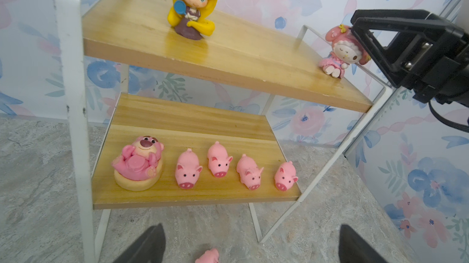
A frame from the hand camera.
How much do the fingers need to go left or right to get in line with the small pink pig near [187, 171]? Roughly 7.9 cm to the left.
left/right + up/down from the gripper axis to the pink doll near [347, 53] It's 11.8 cm to the right and 3.9 cm up.
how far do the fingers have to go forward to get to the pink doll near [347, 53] I'd say 19.1 cm.
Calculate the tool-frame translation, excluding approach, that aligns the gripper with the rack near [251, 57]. Aligning the claw with the rack near [251, 57] in the gripper's own frame takes 0.1 cm to the right and 4.3 cm up.
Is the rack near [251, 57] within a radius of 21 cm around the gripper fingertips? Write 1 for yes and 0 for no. 1
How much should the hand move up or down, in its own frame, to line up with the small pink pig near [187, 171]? Go 8.9 cm down.
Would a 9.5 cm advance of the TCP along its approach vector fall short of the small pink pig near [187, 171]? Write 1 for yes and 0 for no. 1
